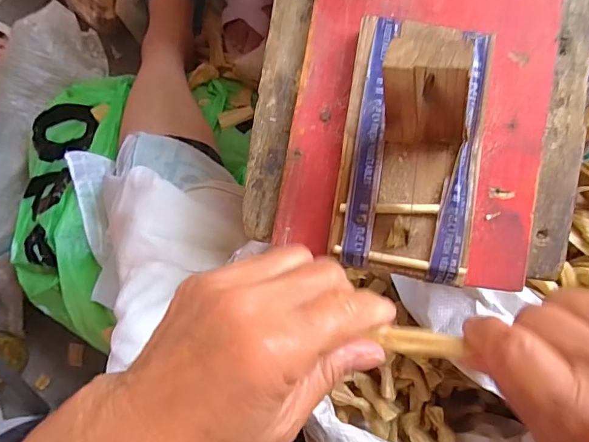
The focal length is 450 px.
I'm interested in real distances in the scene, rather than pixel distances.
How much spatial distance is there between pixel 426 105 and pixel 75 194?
1.691ft

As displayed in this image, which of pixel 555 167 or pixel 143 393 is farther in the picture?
pixel 555 167

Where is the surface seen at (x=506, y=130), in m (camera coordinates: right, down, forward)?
(0.142, -0.061, 0.282)

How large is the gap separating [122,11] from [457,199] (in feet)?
2.341

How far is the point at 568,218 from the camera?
27.8 cm

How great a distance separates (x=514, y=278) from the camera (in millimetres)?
272

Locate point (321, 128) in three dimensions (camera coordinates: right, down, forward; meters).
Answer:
(0.020, -0.063, 0.309)

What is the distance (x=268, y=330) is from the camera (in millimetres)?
174

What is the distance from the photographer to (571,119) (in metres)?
0.285

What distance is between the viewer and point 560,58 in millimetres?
292

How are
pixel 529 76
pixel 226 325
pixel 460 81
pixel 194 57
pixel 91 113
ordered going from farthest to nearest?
1. pixel 194 57
2. pixel 91 113
3. pixel 529 76
4. pixel 460 81
5. pixel 226 325

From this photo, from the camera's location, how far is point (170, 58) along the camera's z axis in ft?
2.276

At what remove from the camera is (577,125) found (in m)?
0.284

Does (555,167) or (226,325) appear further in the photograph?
(555,167)

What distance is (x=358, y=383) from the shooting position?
0.445 metres

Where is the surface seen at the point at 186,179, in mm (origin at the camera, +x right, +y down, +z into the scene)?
(-113, -45, 517)

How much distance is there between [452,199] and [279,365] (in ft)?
0.502

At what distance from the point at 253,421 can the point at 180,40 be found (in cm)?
65.7

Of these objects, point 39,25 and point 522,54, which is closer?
point 522,54

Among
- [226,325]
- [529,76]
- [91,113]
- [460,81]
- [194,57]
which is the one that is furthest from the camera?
[194,57]

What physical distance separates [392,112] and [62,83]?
2.120 ft

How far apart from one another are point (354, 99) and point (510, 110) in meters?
0.105

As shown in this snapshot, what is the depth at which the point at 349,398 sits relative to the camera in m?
0.441
